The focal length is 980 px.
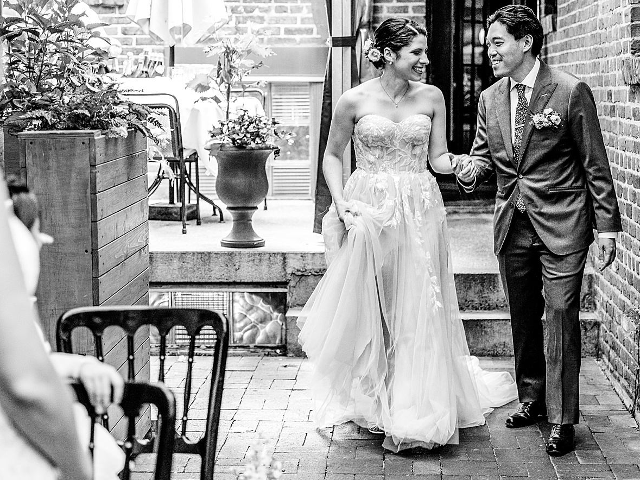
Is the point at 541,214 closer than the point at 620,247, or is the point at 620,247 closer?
the point at 541,214

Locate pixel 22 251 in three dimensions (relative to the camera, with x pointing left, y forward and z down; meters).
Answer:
(0.52, 1.72, 0.02)

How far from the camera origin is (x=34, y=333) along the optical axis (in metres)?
1.60

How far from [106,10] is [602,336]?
5.97m

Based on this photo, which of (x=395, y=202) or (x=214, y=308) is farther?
(x=214, y=308)

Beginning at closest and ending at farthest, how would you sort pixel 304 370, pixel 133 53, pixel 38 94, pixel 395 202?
pixel 38 94
pixel 395 202
pixel 304 370
pixel 133 53

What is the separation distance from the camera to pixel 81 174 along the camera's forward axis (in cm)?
387

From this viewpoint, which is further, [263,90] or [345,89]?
[263,90]

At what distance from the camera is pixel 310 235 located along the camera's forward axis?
7269mm

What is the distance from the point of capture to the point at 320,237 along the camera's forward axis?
709cm

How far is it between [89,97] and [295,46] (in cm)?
575

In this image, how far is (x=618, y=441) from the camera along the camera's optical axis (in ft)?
15.3

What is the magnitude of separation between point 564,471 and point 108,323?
2.59 metres

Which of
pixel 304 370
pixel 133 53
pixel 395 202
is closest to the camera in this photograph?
pixel 395 202

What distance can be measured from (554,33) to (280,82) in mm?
3103

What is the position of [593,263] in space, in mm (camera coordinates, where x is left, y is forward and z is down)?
(-1788, 6378, 151)

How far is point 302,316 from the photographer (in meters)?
5.12

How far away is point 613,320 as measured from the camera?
567 centimetres

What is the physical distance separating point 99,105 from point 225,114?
3953 millimetres

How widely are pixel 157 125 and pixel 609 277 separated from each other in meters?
2.91

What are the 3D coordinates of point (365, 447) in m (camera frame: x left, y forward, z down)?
(-0.22, 4.65, 0.98)

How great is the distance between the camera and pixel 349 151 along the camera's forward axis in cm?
657

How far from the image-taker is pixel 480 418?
490cm
